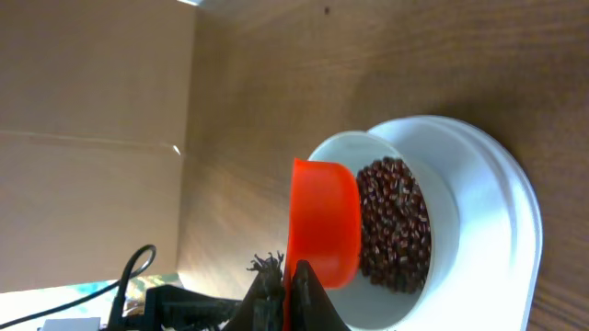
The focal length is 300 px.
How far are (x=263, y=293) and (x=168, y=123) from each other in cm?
89.2

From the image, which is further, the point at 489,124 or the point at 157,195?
the point at 157,195

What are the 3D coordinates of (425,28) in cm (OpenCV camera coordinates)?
(10.7, -11.0, 23.8)

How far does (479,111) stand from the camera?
20.1 centimetres

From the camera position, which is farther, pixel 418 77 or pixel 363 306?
pixel 418 77

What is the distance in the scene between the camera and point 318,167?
12.3 cm

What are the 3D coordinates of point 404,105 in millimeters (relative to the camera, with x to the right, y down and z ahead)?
(95, -51, 253)

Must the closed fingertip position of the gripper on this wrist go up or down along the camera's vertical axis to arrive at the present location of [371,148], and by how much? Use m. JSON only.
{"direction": "up", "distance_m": 0.046}

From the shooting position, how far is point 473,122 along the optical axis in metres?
0.204

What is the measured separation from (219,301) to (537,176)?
9.97 inches

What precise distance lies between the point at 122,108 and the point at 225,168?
0.414 m

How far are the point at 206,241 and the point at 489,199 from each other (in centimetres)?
62.9

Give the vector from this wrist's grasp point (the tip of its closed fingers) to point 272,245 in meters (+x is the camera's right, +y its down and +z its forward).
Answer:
(-0.027, 0.082, 0.336)

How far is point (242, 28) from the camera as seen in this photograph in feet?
1.839

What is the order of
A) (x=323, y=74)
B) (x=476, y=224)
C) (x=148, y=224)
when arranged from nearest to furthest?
(x=476, y=224)
(x=323, y=74)
(x=148, y=224)

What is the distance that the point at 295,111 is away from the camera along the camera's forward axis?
39.4cm

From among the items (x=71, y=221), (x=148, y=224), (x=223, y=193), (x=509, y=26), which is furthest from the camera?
(x=148, y=224)

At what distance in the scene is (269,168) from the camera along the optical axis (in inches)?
17.72

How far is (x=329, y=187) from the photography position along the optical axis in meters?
0.117

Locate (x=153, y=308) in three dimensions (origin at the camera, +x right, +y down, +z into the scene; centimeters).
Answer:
(-11.3, 11.7, 24.1)

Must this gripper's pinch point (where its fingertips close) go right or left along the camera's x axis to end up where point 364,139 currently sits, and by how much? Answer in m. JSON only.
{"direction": "right", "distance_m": 0.046}

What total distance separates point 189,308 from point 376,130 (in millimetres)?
215

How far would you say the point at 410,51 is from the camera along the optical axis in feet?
0.816

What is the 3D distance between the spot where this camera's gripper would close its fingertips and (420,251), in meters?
0.121

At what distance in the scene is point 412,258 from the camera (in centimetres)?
18.7

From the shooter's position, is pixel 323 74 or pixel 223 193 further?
pixel 223 193

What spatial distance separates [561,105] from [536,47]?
3.9cm
